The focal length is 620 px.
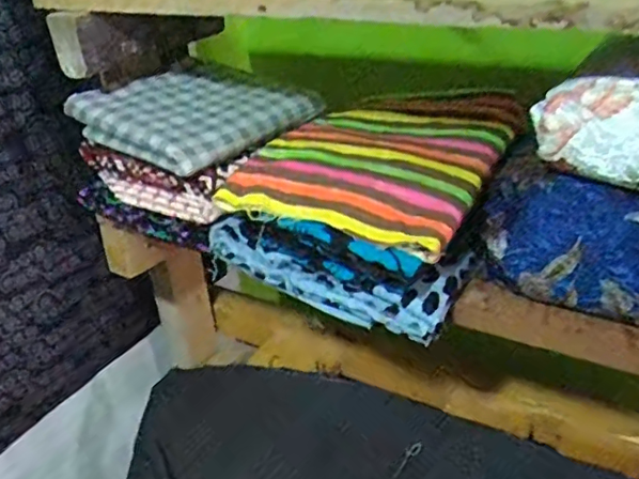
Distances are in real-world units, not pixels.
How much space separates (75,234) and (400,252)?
43.5 cm

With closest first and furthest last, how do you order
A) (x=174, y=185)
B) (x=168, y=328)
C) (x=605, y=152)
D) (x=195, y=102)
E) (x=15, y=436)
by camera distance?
(x=605, y=152), (x=174, y=185), (x=195, y=102), (x=15, y=436), (x=168, y=328)

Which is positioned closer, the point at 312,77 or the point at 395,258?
the point at 395,258

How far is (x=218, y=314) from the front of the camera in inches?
32.46

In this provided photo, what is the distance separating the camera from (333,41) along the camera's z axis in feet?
2.933

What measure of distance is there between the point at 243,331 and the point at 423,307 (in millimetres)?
412

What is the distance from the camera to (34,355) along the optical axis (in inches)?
27.74

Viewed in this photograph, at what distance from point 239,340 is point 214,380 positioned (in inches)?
3.37

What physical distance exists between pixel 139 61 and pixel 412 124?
27.4cm

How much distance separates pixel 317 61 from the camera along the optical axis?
0.955 meters

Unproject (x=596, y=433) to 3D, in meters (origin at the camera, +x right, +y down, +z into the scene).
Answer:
(0.272, 0.190, 0.613)

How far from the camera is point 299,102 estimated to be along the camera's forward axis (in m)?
0.617

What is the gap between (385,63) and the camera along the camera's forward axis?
831 mm

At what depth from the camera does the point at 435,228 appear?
0.443 meters

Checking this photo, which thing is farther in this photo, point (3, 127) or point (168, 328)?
point (168, 328)

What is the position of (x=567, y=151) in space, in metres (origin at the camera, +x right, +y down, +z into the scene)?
(0.163, -0.058, 0.410)

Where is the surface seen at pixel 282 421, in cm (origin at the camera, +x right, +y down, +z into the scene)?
(-4.0, 19.9, 68.4)

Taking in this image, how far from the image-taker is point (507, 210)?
454 mm

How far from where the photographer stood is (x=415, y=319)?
1.474 feet

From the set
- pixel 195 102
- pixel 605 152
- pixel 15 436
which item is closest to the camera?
pixel 605 152

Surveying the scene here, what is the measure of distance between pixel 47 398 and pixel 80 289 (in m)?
0.134

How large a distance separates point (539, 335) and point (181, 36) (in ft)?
1.505

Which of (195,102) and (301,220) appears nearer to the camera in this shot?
(301,220)
